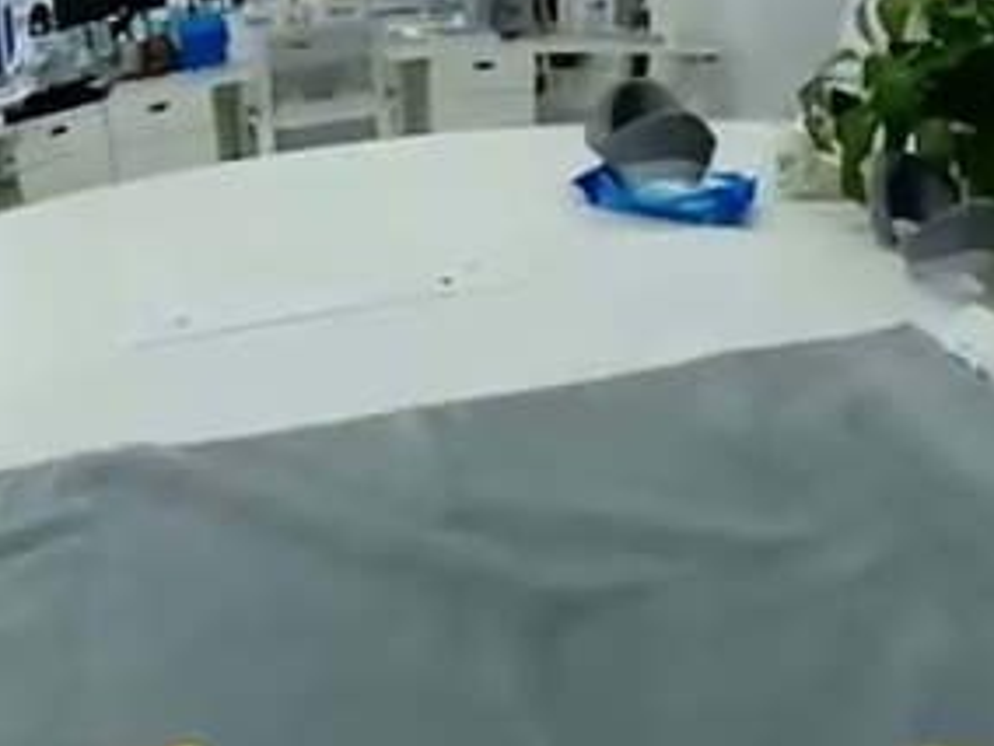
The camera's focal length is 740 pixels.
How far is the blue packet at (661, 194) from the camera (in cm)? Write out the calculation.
Actual size: about 17.2 cm
Opposite edges: (578, 190), (753, 200)
Apparent size = sqrt((753 - 578)^2 + (200 - 190)^2) = 175 px
Depth = focal length * actual size / apparent size = 740 * 17.2 / 175 = 72.7 cm
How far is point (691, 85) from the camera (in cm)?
329.2
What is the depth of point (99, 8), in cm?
403.0
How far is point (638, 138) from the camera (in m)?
0.650
